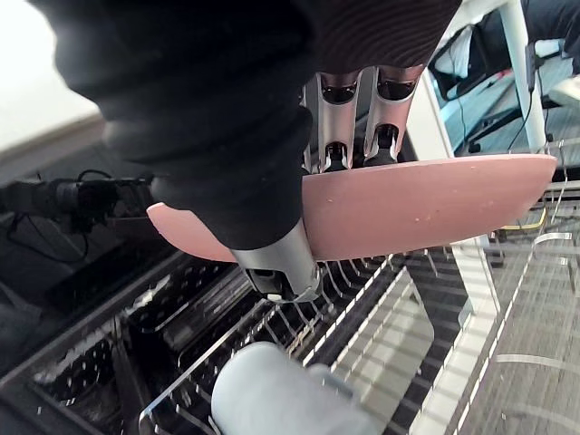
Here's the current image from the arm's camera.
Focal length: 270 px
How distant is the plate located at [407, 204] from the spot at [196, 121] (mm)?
76 mm
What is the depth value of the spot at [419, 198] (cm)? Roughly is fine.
9 cm
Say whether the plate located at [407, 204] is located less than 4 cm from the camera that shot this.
no
